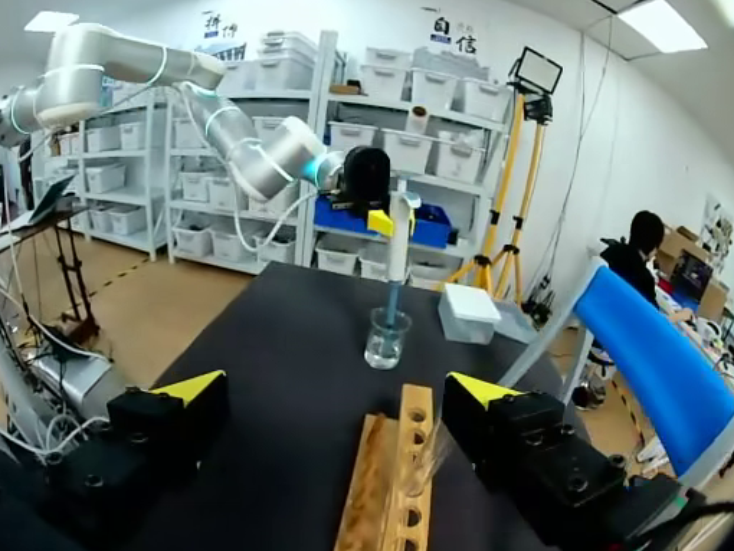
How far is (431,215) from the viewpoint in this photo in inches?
85.70

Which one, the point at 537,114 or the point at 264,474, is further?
the point at 537,114

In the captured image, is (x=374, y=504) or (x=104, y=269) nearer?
(x=374, y=504)

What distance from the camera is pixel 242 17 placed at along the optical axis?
1756 millimetres

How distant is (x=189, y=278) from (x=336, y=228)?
1.221 m

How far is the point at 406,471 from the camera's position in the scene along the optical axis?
23.0 cm

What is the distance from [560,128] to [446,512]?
105.12 inches

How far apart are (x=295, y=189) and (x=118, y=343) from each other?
4.838 feet

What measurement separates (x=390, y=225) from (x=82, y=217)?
3636mm

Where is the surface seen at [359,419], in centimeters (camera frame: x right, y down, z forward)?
(-0.8, 19.4, 37.8)

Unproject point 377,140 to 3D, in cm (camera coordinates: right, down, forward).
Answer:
(8.1, -86.2, 180.8)

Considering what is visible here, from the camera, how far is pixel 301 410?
1.224 feet

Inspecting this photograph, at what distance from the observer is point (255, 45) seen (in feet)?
6.145

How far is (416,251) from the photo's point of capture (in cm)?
230.8

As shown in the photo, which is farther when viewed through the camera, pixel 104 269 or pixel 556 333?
pixel 104 269

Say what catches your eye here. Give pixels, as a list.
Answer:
- tube [426, 459]

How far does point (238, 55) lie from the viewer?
1.915m

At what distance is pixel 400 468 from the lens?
0.233 metres
